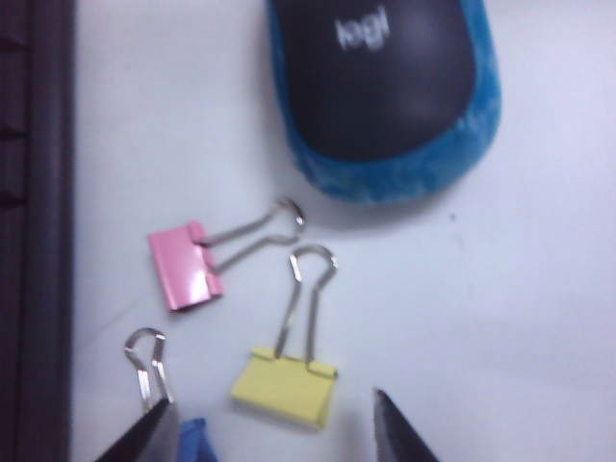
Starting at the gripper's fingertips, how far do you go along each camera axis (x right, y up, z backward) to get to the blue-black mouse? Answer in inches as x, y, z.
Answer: (1.0, 2.7, 0.1)
